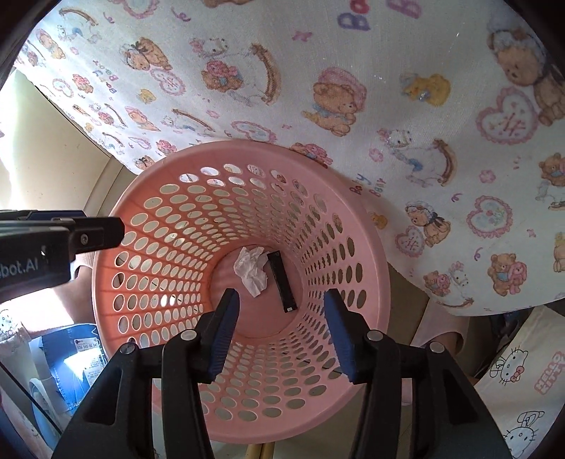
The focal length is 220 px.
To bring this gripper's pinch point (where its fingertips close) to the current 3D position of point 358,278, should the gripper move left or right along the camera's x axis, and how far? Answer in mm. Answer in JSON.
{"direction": "right", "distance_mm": 61}

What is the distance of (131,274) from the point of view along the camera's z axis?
0.595 ft

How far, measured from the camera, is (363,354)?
6.8 cm

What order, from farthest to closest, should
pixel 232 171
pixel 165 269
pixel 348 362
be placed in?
pixel 165 269 > pixel 232 171 > pixel 348 362

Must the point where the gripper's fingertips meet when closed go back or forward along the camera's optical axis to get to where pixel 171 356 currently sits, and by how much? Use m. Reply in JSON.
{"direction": "back", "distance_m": 0.070}

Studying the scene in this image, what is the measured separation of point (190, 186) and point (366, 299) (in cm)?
18.6

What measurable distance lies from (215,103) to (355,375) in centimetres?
15.5

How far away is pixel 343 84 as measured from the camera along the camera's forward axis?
0.070m

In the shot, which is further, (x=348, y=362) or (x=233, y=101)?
(x=233, y=101)

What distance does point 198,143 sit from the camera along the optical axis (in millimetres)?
184

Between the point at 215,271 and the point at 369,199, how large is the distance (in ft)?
0.926

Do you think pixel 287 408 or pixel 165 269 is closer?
pixel 287 408

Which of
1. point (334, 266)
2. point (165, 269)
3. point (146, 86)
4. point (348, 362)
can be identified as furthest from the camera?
point (165, 269)

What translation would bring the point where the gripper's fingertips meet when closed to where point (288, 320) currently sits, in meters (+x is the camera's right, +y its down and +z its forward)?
(0.009, 0.097, 0.206)

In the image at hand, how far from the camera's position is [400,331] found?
0.325 m

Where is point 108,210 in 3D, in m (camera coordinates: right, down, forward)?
(-0.407, -0.064, 0.385)

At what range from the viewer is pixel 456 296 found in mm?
122

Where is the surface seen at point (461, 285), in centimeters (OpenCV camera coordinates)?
(13.2, 3.5, 11.6)

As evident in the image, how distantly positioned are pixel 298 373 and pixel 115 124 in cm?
32.2

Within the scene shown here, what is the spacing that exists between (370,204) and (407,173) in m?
0.061

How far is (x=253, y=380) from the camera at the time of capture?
0.198m

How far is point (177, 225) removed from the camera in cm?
23.0

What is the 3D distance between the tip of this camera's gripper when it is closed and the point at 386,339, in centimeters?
7.1

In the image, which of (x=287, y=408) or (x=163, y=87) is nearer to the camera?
(x=163, y=87)

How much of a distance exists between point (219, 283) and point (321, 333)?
200 mm

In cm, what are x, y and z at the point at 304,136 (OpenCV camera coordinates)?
(1.4, -6.4, 12.7)

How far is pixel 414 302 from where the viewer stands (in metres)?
0.331
